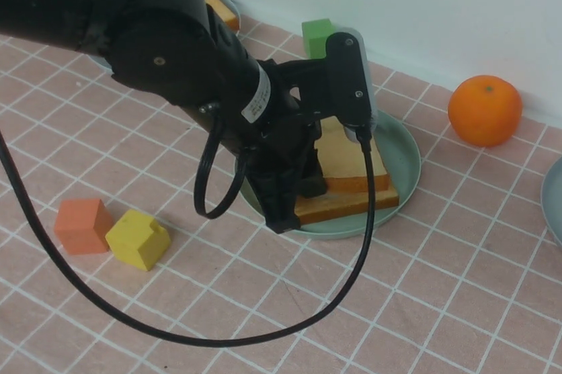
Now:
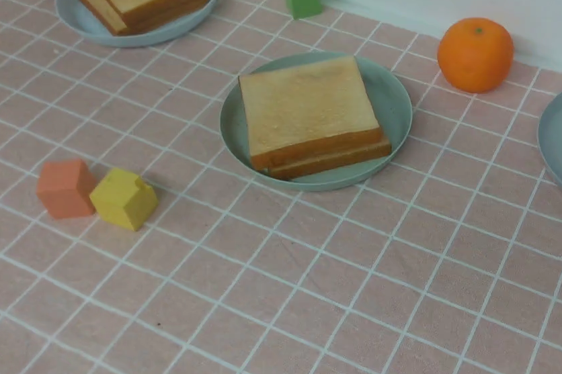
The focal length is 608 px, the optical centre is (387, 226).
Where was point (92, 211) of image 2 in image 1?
[106, 249]
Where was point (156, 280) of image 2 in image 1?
[165, 322]
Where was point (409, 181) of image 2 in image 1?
[415, 233]
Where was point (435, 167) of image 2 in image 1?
[440, 220]
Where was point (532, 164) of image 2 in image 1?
[534, 223]
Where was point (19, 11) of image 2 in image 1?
hidden
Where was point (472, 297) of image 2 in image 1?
[469, 356]
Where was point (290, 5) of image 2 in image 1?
[307, 49]
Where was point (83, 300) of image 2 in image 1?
[93, 338]
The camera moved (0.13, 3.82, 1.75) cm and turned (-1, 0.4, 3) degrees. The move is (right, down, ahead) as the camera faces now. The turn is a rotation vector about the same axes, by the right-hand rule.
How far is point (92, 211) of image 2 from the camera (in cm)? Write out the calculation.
Same point in image 1: (106, 249)
Lens distortion: small
With the camera's turn undone = (106, 249) rotated by (1, -0.4, -3) degrees = (102, 253)
Shift in y = 253 - 211 = 42 px
Pixels from centre = 253 - 226 = 27 px
Depth = (focal length * move down - pixels from centre * move ahead) / shift = (608 * 3.82 - 27 * 1.75) / 42 = (2322.56 - 47.25) / 42 = 2275.31 / 42 = 54.2 cm
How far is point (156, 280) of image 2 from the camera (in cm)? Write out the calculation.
Same point in image 1: (165, 322)
Lens distortion: small
With the camera's turn undone = (165, 322) rotated by (1, -0.4, -3) degrees = (166, 323)
Shift in y = 323 - 280 = 43 px
Pixels from centre = 323 - 226 = 97 px
Depth = (focal length * move down - pixels from centre * move ahead) / shift = (608 * 3.82 - 97 * 1.75) / 43 = (2322.56 - 169.75) / 43 = 2152.81 / 43 = 50.1 cm
